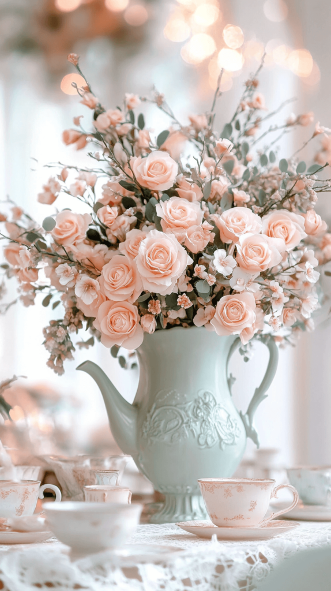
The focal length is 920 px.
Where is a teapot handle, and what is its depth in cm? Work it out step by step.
Location: (258, 390)
Opposite edges: (257, 447), (262, 340)
Apparent size = sqrt((262 - 257)**2 + (447 - 340)**2) = 107 px
Physical size ~ 15.8 cm
Depth = focal length * physical size / apparent size = 920 * 15.8 / 107 = 135.9 cm
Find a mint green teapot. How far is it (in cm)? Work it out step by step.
Location: (183, 415)
Opposite edges: (175, 520), (192, 326)
Apparent size = sqrt((192 - 175)**2 + (520 - 326)**2) = 195 px
Physical size ~ 27.0 cm
Depth = focal length * physical size / apparent size = 920 * 27.0 / 195 = 127.4 cm
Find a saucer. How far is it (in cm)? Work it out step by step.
Location: (237, 531)
Opposite edges: (176, 524), (296, 526)
Apparent size = sqrt((296 - 176)**2 + (526 - 524)**2) = 120 px
Physical size ~ 13.9 cm
Depth = focal length * physical size / apparent size = 920 * 13.9 / 120 = 106.6 cm
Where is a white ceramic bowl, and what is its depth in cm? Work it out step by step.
Location: (92, 524)
Opposite edges: (48, 524), (136, 524)
Apparent size = 136 - 48 = 88 px
Physical size ~ 8.8 cm
Depth = focal length * physical size / apparent size = 920 * 8.8 / 88 = 92.0 cm
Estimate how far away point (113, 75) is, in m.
1.830
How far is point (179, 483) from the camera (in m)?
1.256
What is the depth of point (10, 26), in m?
1.717
